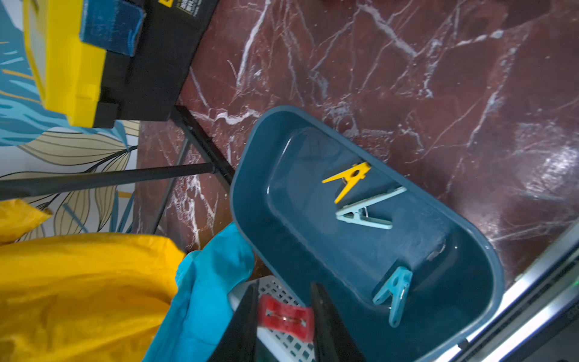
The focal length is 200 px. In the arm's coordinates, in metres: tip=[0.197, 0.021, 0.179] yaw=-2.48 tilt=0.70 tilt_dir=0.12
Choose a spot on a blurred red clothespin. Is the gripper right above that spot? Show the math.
Blurred red clothespin: at (287, 318)
Spot straight below the gripper: (371, 211)
Offset right in the picture ≈ -0.003 m
Offset up in the picture ≈ -0.019 m
Picture right, in the arm's axes = (cos(yaw), sin(yaw)) = (cos(-2.48), sin(-2.48)) = (-0.789, -0.614)
Picture up, in the arm's axes = (-sin(yaw), cos(yaw)) = (0.614, -0.789)
Move = offset right * picture right + offset up * picture up = -0.003 * (-0.789, -0.614) + (-0.019) * (0.614, -0.789) = (-0.009, 0.017) m
New position = tip + move = (0.197, 0.021) + (-0.009, 0.017) = (0.188, 0.038) m
Length of the move = sqrt((-0.009)^2 + 0.017^2) = 0.019 m
Lined up (within 0.02 m)? 0.019 < 0.02, so yes
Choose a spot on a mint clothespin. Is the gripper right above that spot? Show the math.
Mint clothespin: at (356, 209)
Spot straight below the gripper: (371, 211)
Offset right in the picture ≈ -0.013 m
Offset up in the picture ≈ 0.001 m
Picture right, in the arm's axes = (cos(yaw), sin(yaw)) = (cos(-2.48), sin(-2.48)) = (-0.789, -0.614)
Picture up, in the arm's axes = (-sin(yaw), cos(yaw)) = (0.614, -0.789)
Move = offset right * picture right + offset up * picture up = -0.013 * (-0.789, -0.614) + 0.001 * (0.614, -0.789) = (0.011, 0.007) m
New position = tip + move = (0.197, 0.021) + (0.011, 0.007) = (0.208, 0.028) m
Length of the move = sqrt(0.011^2 + 0.007^2) = 0.013 m
Lined up (within 0.02 m)? 0.013 < 0.02, so yes
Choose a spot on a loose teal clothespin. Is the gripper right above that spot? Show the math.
Loose teal clothespin: at (394, 294)
Spot straight below the gripper: (371, 211)
Offset right in the picture ≈ 0.031 m
Offset up in the picture ≈ -0.076 m
Picture right, in the arm's axes = (cos(yaw), sin(yaw)) = (cos(-2.48), sin(-2.48)) = (-0.789, -0.614)
Picture up, in the arm's axes = (-sin(yaw), cos(yaw)) = (0.614, -0.789)
Move = offset right * picture right + offset up * picture up = 0.031 * (-0.789, -0.614) + (-0.076) * (0.614, -0.789) = (-0.071, 0.041) m
New position = tip + move = (0.197, 0.021) + (-0.071, 0.041) = (0.126, 0.062) m
Length of the move = sqrt((-0.071)^2 + 0.041^2) = 0.082 m
Lined up (within 0.02 m)? 0.082 >= 0.02, so no
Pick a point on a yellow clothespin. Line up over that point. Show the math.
Yellow clothespin: at (348, 180)
Spot straight below the gripper: (371, 211)
Offset right in the picture ≈ -0.025 m
Offset up in the picture ≈ 0.031 m
Picture right, in the arm's axes = (cos(yaw), sin(yaw)) = (cos(-2.48), sin(-2.48)) = (-0.789, -0.614)
Picture up, in the arm's axes = (-sin(yaw), cos(yaw)) = (0.614, -0.789)
Move = offset right * picture right + offset up * picture up = -0.025 * (-0.789, -0.614) + 0.031 * (0.614, -0.789) = (0.039, -0.009) m
New position = tip + move = (0.197, 0.021) + (0.039, -0.009) = (0.236, 0.012) m
Length of the move = sqrt(0.039^2 + (-0.009)^2) = 0.040 m
Lined up before moving (within 0.02 m)? 0.040 >= 0.02, so no
